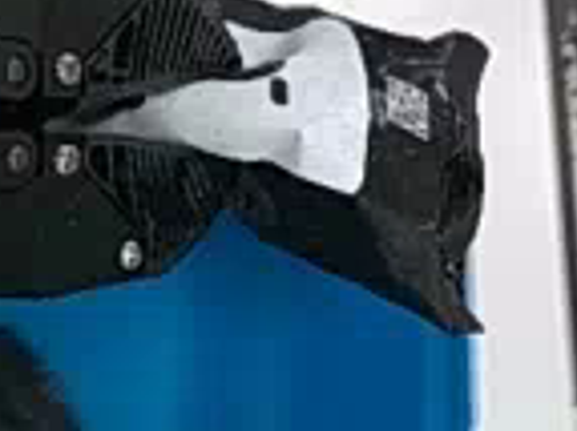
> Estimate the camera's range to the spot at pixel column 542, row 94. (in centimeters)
50.5 centimeters.
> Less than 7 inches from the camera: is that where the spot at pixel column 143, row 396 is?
No.
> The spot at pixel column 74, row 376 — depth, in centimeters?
29.8 centimeters.
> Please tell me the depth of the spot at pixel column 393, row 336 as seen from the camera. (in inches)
12.0 inches.
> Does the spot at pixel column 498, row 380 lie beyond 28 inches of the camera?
No.
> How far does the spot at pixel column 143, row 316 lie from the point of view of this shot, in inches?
12.4 inches.
